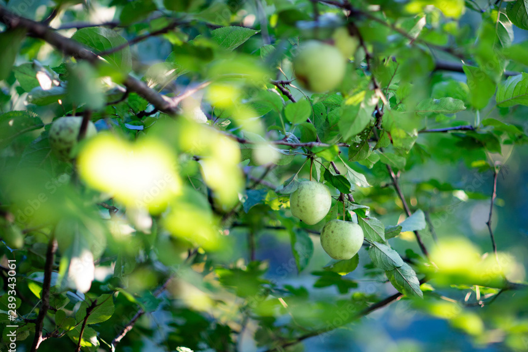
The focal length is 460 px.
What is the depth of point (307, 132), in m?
0.51
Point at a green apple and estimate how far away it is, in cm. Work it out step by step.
Position in the image: (319, 66)
Opposite edges: (298, 49), (339, 83)
Span in pixels = √((339 - 298)² + (83 - 49)²) = 53 px
Real span ≈ 4.5 cm
Distance from the camera = focal length × real span / span in pixels = 460 × 4.5 / 53 = 39.1 cm
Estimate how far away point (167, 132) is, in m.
0.35
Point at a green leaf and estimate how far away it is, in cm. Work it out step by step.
Position in the image: (105, 44)
Opposite edges: (78, 29), (132, 62)
Span in pixels = √((132 - 78)² + (62 - 29)²) = 63 px
Real span ≈ 6.6 cm
Distance from the camera = focal length × real span / span in pixels = 460 × 6.6 / 63 = 48.2 cm
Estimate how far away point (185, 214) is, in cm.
32.5
